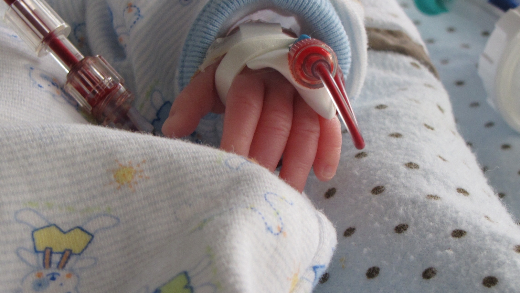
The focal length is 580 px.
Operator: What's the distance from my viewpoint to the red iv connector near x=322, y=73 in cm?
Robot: 12
